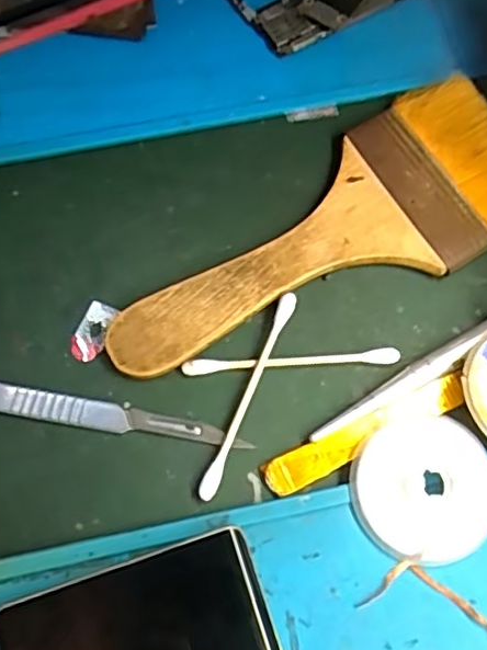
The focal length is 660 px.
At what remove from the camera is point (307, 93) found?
250 millimetres

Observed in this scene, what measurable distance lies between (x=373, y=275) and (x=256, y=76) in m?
0.09

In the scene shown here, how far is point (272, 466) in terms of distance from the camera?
0.21 meters

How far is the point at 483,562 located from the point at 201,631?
87 millimetres

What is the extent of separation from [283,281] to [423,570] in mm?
100

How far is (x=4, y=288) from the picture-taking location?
22.1 cm

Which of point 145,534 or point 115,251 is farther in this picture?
point 115,251

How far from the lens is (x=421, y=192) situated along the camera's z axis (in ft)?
0.77

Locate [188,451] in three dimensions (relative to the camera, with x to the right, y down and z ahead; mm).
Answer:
(-17, 40, 207)

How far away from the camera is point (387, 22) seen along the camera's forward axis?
0.26 meters

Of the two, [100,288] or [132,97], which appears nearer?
[100,288]

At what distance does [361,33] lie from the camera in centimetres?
25.3

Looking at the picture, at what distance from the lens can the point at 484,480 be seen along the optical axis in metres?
0.20

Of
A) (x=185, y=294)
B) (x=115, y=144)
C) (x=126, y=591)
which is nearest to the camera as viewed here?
(x=126, y=591)

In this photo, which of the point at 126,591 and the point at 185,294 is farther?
the point at 185,294

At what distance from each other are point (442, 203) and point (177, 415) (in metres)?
0.12

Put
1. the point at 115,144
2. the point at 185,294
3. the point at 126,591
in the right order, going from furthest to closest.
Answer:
the point at 115,144 > the point at 185,294 > the point at 126,591

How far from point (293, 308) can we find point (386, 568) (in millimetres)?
86

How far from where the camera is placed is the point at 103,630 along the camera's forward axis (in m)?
0.18

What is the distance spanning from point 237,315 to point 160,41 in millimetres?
114

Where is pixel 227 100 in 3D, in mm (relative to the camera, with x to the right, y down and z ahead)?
(-6, -83, 245)

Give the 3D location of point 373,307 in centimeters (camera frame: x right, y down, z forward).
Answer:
(4.4, -0.6, 22.5)

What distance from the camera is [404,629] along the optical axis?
192 millimetres
